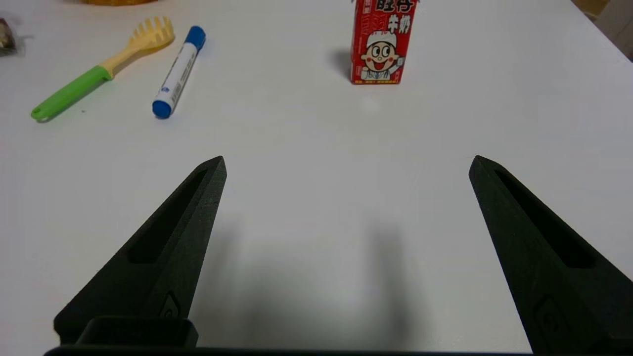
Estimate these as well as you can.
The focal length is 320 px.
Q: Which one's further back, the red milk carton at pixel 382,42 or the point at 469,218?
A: the red milk carton at pixel 382,42
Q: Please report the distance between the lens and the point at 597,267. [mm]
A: 71 mm
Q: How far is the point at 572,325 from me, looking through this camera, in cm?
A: 6.6 cm
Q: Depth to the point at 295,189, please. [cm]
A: 23.2 cm
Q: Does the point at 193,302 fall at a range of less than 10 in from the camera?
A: yes
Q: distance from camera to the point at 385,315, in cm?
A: 17.4 cm
